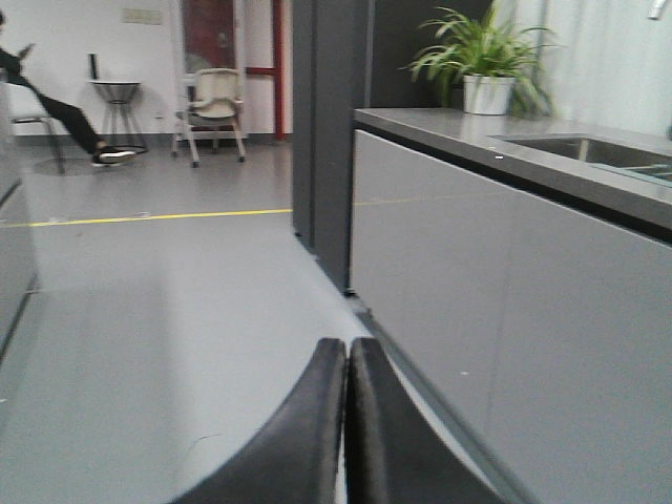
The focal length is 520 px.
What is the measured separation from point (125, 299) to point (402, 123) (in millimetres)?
1401

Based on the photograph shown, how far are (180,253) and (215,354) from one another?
111.8cm

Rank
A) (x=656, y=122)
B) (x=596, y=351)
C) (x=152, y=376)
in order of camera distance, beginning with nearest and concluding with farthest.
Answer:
(x=596, y=351) → (x=656, y=122) → (x=152, y=376)

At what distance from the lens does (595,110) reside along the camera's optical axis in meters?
1.722

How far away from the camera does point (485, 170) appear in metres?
1.275

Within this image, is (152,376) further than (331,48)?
No

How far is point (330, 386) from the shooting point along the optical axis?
9.3cm

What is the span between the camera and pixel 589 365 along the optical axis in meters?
0.998

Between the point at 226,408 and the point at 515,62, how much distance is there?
1515mm

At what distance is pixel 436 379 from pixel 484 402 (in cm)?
23.7

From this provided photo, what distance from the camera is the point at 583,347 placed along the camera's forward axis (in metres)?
1.009

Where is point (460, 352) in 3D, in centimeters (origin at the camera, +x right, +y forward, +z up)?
(36.4, 137.3, -32.0)

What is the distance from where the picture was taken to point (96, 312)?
6.991 feet

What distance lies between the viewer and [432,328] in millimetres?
1519

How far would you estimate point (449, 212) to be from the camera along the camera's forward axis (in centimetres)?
139.2

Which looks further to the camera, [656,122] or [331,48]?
[331,48]

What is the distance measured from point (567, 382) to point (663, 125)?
0.940 m

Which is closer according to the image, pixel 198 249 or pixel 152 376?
pixel 152 376

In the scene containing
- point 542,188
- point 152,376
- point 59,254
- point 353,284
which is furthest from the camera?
point 59,254

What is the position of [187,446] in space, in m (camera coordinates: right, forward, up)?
(-0.365, 1.421, -0.586)

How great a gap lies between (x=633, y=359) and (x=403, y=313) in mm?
837

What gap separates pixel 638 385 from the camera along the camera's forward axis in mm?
897

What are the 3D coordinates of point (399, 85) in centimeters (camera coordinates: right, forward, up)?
(31.2, 210.0, 58.8)
